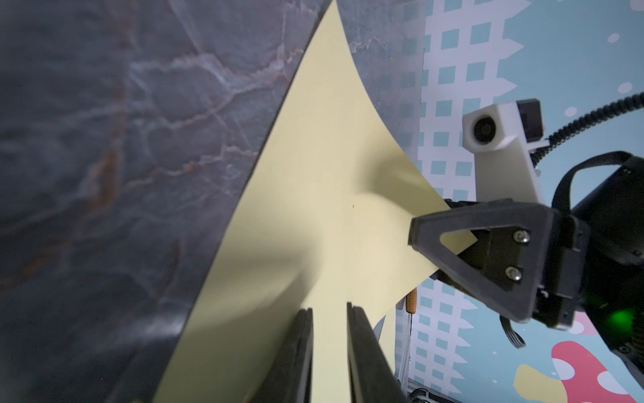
camera-to-pale yellow sheet at column 314, row 248 distance	99 mm
Hand cam up/down from the gripper axis for the pale yellow sheet at column 314, row 248	Up
the pale yellow sheet at column 314, row 248 horizontal offset from tool tip	Left: 5 mm
